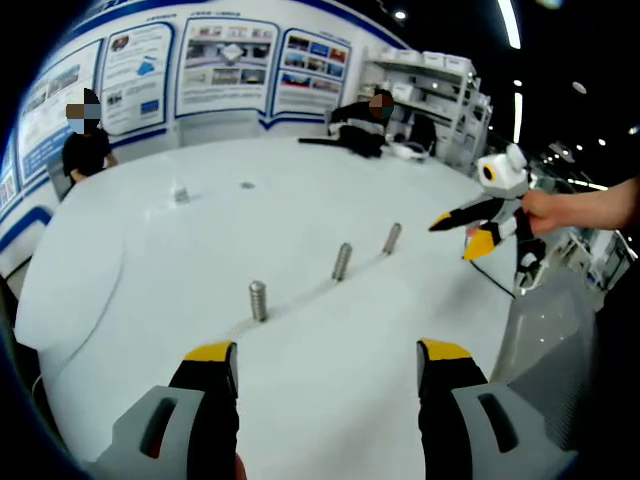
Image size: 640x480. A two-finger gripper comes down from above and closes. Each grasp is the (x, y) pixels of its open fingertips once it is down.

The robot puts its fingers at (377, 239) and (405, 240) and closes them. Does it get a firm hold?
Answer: Yes

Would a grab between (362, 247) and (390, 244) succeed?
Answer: No

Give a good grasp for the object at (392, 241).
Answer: [[381, 241], [402, 237]]

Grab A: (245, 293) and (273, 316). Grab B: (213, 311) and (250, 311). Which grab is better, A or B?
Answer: A

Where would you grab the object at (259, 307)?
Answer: [[241, 305], [277, 302]]

